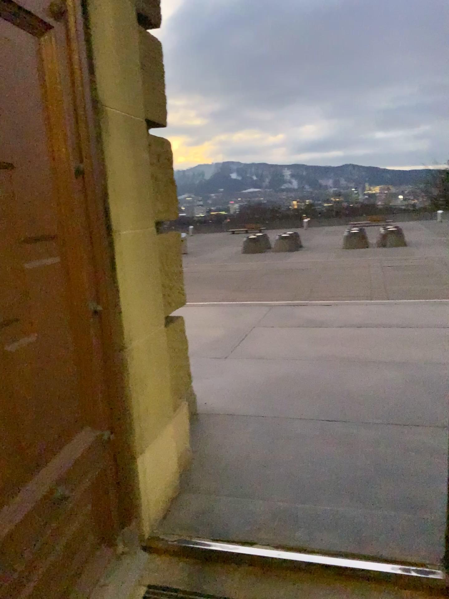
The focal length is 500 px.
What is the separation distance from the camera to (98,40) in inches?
77.7

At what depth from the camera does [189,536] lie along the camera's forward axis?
2.33 meters

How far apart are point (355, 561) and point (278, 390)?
6.68 feet

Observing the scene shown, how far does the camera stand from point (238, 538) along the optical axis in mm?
2299

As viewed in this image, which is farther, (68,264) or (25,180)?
(68,264)

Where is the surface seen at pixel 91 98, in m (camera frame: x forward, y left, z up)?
(1.91, 0.51, 0.75)

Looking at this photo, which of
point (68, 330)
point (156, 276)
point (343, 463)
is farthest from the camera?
point (343, 463)

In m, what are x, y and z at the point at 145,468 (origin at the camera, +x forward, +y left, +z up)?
(2.33, 0.37, -0.82)

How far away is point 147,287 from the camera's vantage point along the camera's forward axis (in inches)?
95.1

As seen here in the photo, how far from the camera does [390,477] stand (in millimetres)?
2736

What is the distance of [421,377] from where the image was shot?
13.9 feet

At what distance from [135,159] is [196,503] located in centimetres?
178

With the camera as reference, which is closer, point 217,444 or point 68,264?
point 68,264

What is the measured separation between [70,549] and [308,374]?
3055 millimetres

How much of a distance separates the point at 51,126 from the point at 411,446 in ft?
8.84

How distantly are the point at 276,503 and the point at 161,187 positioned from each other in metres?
1.74

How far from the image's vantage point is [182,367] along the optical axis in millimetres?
2957

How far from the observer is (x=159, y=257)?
8.41 feet

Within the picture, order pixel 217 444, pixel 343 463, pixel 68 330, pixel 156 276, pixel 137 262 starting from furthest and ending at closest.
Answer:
pixel 217 444 > pixel 343 463 > pixel 156 276 > pixel 137 262 > pixel 68 330

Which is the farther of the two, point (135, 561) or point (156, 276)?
point (156, 276)

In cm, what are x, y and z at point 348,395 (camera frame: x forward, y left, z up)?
(393, -99, -81)

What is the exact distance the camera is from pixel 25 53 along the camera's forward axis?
1.48 meters

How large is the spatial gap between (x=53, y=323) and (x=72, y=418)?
1.15 feet
